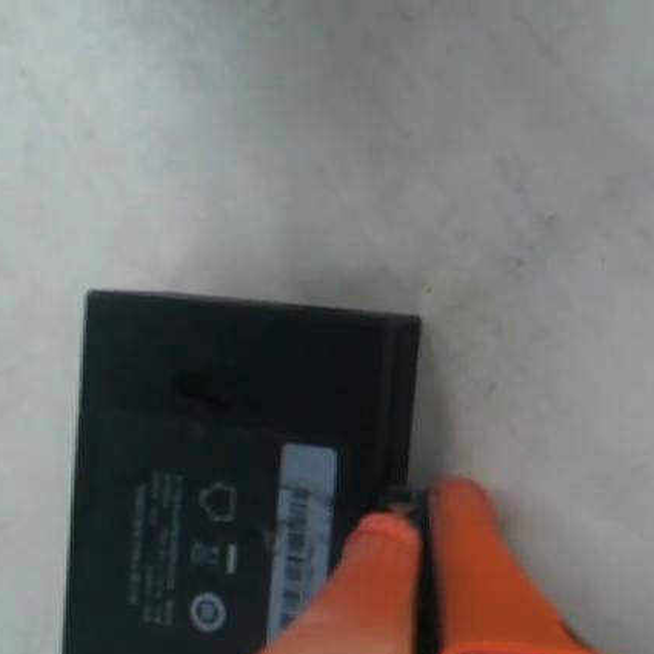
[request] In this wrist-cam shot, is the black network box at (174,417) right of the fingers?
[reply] No.
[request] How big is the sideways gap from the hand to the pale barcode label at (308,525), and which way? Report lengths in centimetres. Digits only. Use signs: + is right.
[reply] -1.7
